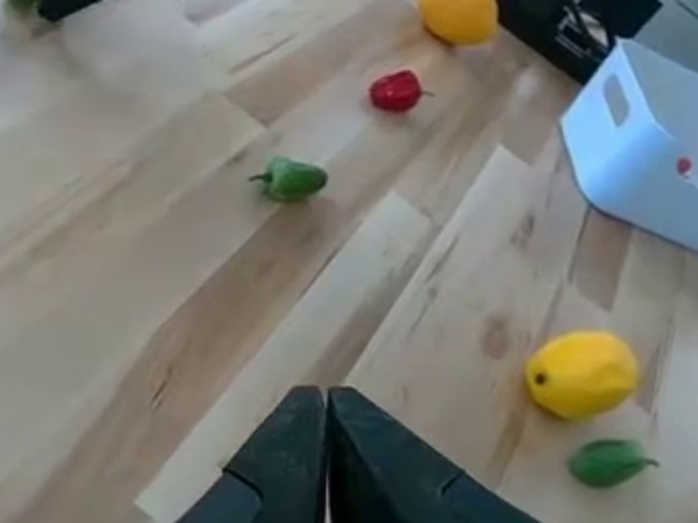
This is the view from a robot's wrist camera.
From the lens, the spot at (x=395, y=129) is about 0.512 m away.
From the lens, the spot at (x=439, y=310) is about 0.414 m away.
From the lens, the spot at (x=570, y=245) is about 0.526 m away.
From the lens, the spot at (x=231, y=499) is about 0.065 m away.
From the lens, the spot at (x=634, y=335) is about 0.495 m away.
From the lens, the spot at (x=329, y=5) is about 0.581 m away.
